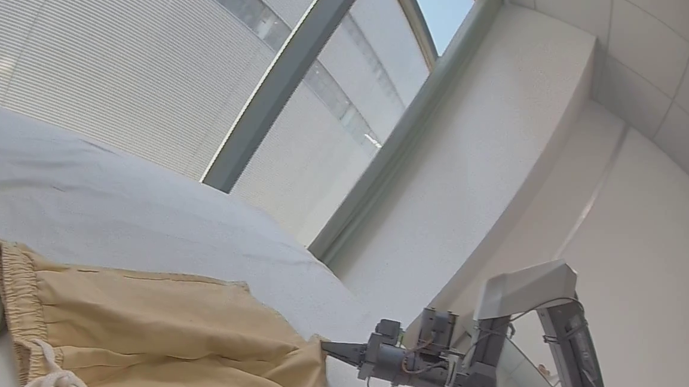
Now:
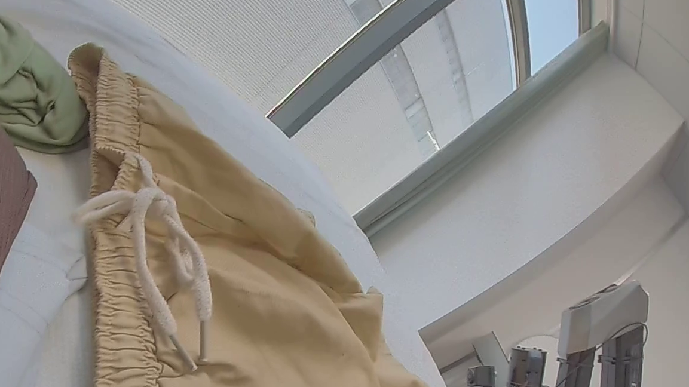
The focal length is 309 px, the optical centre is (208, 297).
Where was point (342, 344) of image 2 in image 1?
out of view
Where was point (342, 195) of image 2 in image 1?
[295, 228]
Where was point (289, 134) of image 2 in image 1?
[228, 187]
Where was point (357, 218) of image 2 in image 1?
[316, 242]
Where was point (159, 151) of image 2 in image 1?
[63, 323]
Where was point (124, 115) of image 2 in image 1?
[28, 304]
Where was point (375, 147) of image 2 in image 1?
[317, 169]
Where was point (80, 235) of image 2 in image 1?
out of view
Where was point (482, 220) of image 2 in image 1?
[439, 203]
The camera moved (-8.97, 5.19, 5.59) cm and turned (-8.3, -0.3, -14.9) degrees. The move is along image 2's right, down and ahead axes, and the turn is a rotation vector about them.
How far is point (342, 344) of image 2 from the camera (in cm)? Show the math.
Match in image 1: out of view, so can't triangulate
Depth ≈ 27.8 cm
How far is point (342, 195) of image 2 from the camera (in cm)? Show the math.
Match in image 1: (295, 228)
Lens distortion: too large to triangulate
Depth ≈ 182.0 cm
